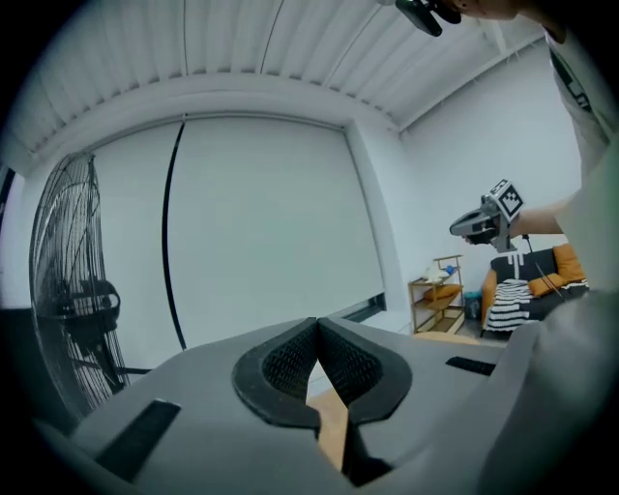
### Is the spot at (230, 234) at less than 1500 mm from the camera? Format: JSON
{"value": true}

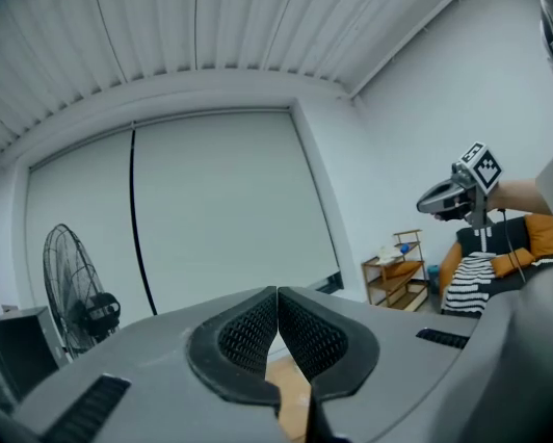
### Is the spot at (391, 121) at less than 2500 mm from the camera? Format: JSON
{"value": true}

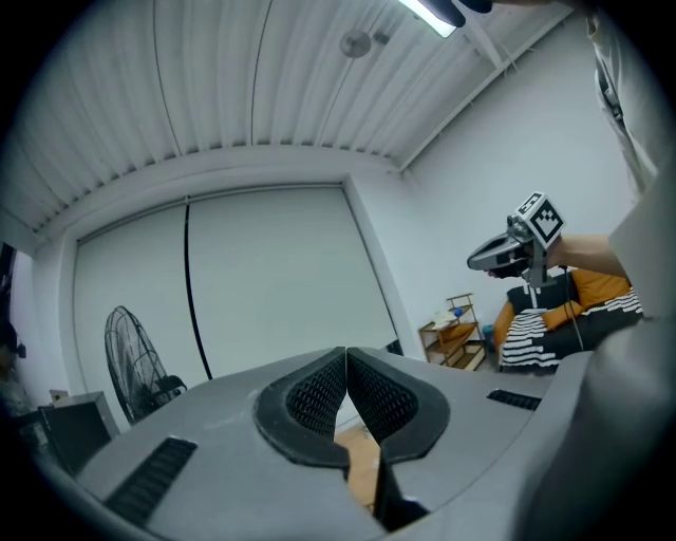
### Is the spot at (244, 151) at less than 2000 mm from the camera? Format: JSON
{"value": true}

